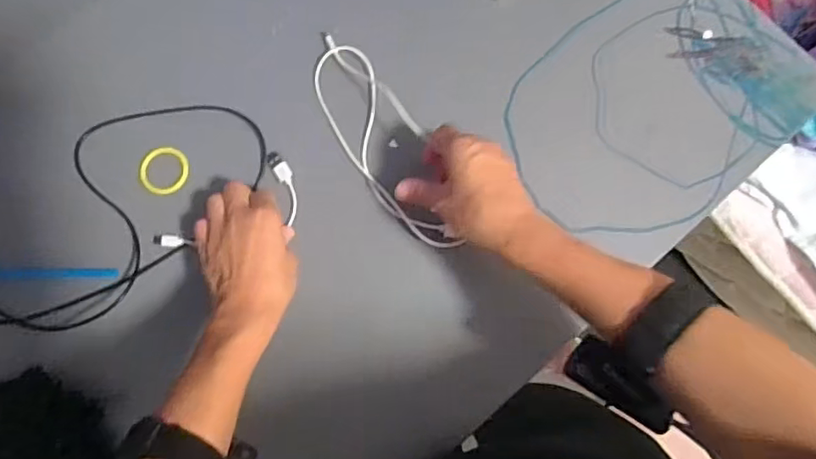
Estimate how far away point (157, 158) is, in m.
0.52
